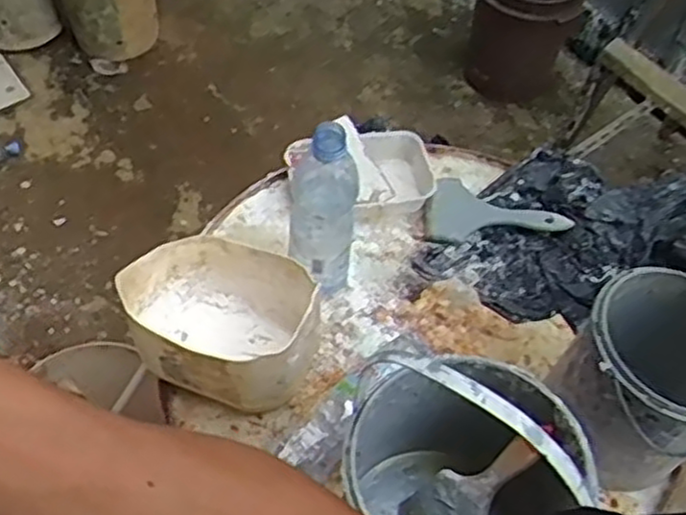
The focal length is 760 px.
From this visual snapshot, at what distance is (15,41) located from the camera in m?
2.556

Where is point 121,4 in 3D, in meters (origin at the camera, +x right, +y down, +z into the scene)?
(-0.719, -0.820, 2.446)

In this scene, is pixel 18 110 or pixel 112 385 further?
pixel 18 110

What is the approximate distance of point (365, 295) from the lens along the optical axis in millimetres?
883

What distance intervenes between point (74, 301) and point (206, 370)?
140.3 centimetres

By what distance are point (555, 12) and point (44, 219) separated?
64.70 inches

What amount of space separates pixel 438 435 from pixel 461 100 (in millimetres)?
2060

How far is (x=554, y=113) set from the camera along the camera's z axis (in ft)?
8.575

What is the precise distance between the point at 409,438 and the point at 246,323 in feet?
0.737

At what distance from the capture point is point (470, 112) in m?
2.628

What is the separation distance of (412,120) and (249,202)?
171.2 centimetres

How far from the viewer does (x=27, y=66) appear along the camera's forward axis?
2547mm

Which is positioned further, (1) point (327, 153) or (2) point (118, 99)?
(2) point (118, 99)

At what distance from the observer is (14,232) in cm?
211.5

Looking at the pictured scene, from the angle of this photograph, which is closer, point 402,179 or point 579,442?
point 579,442

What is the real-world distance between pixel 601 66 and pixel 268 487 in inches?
63.46

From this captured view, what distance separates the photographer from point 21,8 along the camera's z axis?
2.464 meters

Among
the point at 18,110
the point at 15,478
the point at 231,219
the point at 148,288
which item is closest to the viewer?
the point at 15,478

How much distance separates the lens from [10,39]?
2.548 metres

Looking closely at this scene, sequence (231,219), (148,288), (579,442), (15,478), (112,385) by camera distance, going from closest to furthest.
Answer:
(15,478)
(579,442)
(148,288)
(231,219)
(112,385)

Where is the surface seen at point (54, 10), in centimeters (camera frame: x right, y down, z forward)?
(-96.5, -82.5, 251.4)

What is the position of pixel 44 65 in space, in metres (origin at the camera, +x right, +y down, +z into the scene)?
(-1.012, -0.649, 2.551)

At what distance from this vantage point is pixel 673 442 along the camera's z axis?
67.3cm
